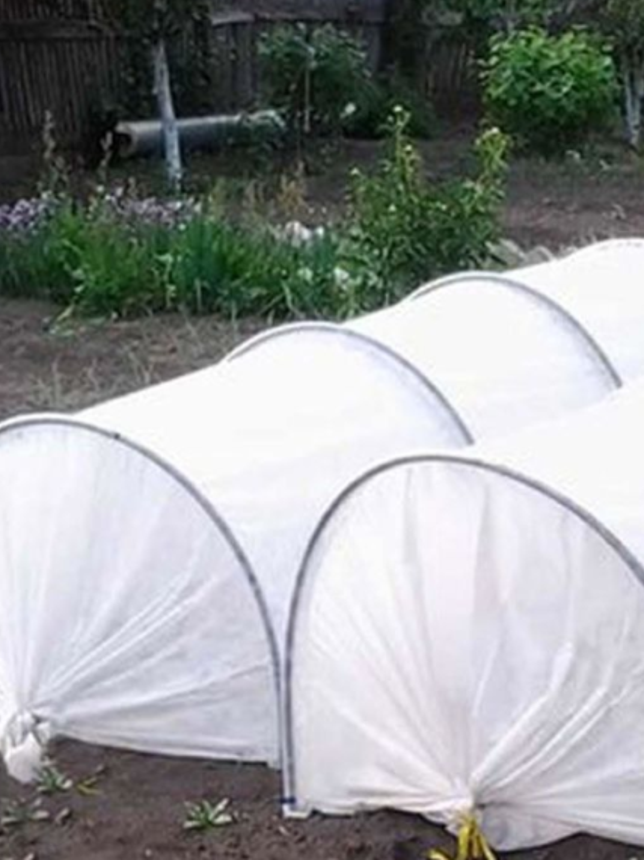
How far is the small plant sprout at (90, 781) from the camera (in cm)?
525.4
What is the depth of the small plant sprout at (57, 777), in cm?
524.6
